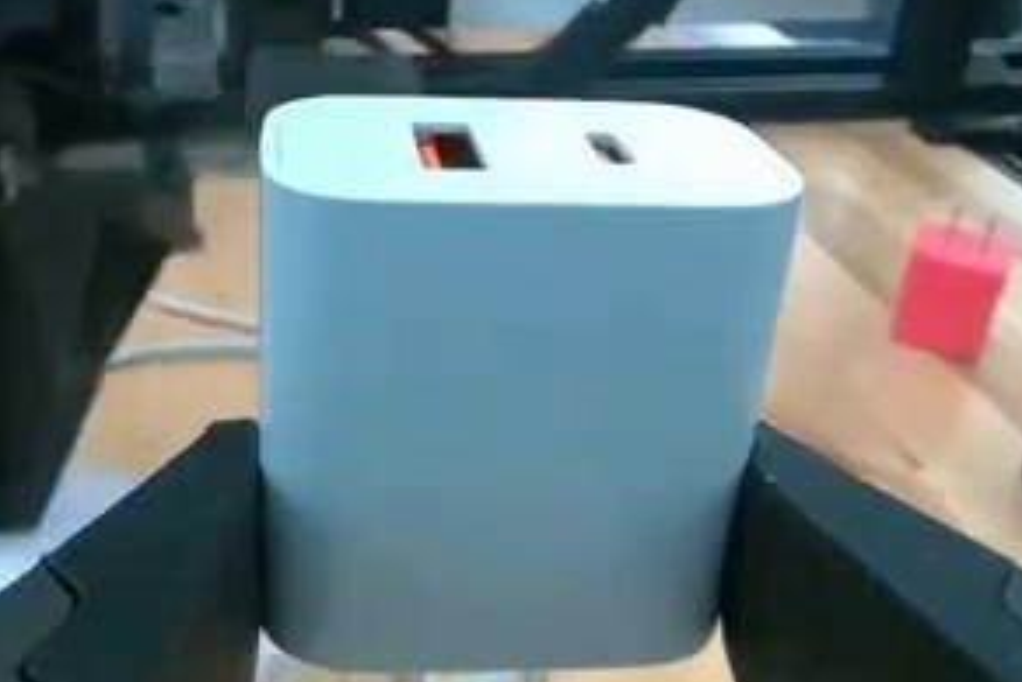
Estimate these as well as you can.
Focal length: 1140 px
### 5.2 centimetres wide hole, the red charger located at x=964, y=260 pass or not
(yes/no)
Yes

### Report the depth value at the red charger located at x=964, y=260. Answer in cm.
About 41.9 centimetres

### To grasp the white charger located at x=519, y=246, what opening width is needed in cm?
About 4.0 centimetres

